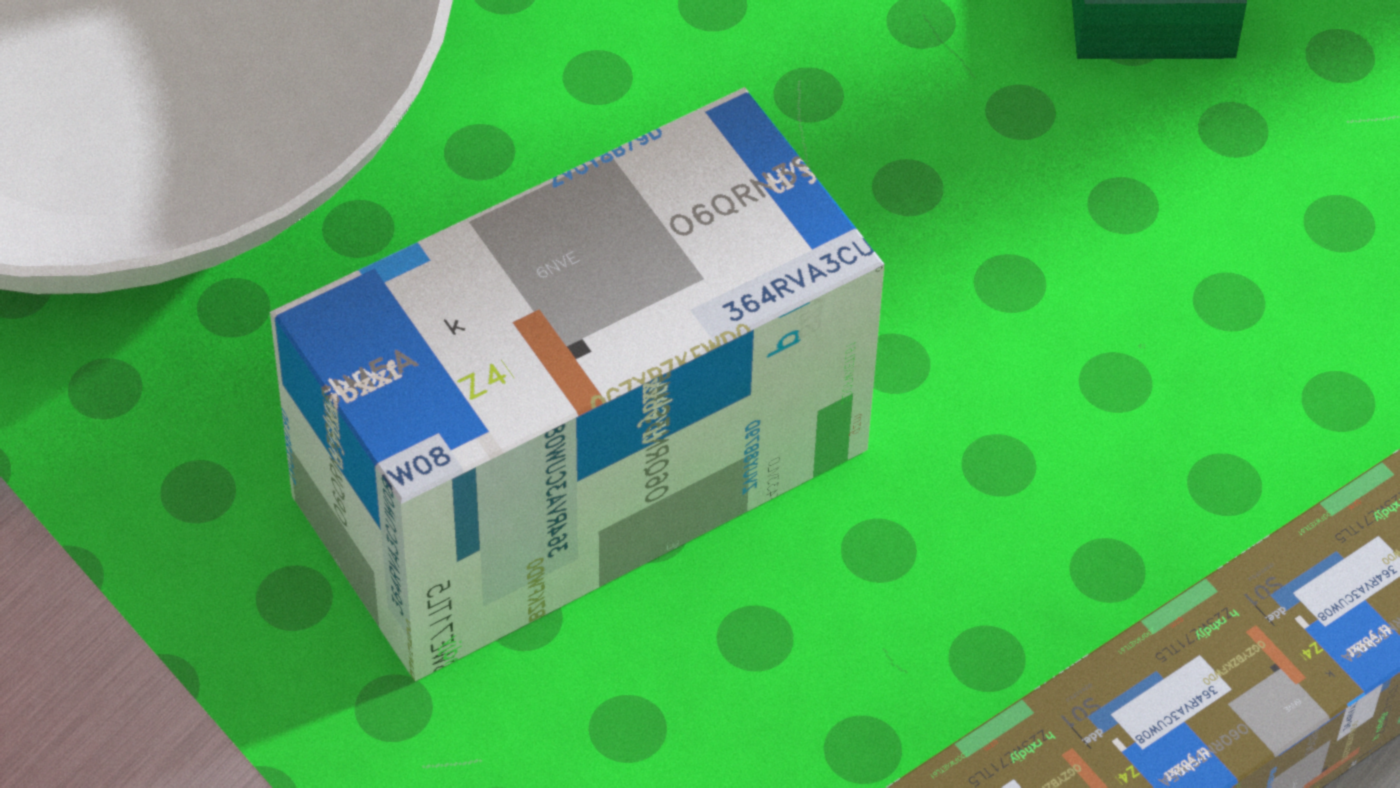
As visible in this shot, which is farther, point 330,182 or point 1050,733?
point 330,182

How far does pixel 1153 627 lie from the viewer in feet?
3.066

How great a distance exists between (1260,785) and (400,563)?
0.199 metres

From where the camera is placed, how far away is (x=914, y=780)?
0.911 metres

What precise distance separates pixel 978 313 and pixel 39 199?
23.8 centimetres

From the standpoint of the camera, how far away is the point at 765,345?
0.939m

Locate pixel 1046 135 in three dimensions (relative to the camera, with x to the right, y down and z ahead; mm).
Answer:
(89, -66, 1061)

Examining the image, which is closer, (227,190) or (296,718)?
(296,718)

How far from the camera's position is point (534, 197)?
37.39 inches

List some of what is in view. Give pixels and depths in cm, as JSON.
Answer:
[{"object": "box", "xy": [578, 379], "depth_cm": 92.1}]

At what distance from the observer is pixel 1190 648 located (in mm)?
932

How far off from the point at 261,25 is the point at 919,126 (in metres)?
0.173

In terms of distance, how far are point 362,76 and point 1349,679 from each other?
0.296 metres

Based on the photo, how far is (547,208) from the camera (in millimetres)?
948

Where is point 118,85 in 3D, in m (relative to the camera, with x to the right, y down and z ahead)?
(-0.149, -0.079, 1.061)

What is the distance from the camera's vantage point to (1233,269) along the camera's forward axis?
1.038 meters

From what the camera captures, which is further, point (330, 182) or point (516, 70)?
point (516, 70)

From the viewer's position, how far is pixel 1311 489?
1.001 meters
